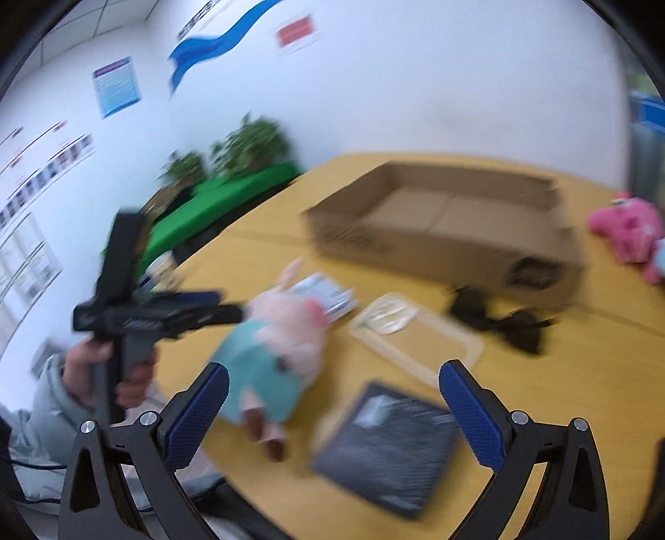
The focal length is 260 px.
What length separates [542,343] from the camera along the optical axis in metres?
0.21

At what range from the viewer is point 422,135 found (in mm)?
885

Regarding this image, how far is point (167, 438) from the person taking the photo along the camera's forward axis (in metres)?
0.06

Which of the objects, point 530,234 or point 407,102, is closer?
point 530,234

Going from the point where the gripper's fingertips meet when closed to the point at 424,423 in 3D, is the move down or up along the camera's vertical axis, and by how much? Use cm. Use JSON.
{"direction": "down", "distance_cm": 7.1}

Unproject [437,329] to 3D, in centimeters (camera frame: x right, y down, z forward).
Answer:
(12.1, 5.0, 27.6)

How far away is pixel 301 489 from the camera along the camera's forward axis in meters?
0.18

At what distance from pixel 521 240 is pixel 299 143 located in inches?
48.99

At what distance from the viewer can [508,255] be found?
25.7 cm

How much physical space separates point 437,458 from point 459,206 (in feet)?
1.61

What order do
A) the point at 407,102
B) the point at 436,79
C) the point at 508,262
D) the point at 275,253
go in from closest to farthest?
the point at 508,262 → the point at 275,253 → the point at 436,79 → the point at 407,102

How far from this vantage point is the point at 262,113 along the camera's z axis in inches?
47.49

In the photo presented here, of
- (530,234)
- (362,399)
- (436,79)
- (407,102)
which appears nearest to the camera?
(362,399)

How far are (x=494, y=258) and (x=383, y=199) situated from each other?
357 mm

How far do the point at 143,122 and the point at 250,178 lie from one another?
153.0cm

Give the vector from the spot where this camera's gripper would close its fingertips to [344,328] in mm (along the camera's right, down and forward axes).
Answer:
(13, 16, 185)

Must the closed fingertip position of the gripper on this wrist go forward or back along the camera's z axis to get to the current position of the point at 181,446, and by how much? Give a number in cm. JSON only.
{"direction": "back", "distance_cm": 6.7}

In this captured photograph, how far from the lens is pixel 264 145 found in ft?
3.76

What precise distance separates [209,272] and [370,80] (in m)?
0.99

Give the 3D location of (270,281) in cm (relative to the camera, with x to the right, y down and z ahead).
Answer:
(-10.9, -0.9, 43.8)

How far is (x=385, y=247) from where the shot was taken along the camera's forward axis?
0.36 metres

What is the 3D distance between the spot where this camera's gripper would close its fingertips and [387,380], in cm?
14.3

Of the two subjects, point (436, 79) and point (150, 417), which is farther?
point (436, 79)

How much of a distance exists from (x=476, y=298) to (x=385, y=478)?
0.787ft

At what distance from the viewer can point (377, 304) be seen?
12.77 inches

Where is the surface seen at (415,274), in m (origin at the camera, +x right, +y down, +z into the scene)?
(0.120, -0.017, 0.357)
